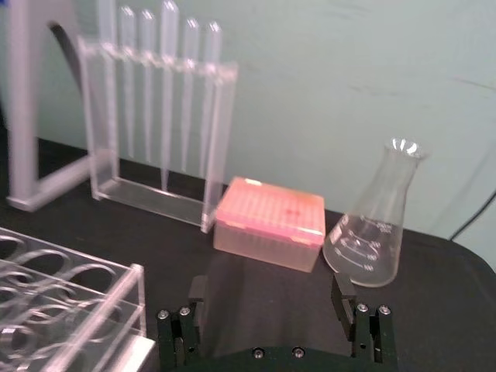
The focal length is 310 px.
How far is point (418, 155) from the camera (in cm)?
27.9
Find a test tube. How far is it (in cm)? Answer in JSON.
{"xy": [191, 29], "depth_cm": 28.5}
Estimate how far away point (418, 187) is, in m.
0.723
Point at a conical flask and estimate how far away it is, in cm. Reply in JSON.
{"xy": [362, 246], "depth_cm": 31.3}
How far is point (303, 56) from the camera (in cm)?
63.4
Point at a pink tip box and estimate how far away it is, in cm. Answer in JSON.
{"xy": [271, 224], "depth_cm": 31.4}
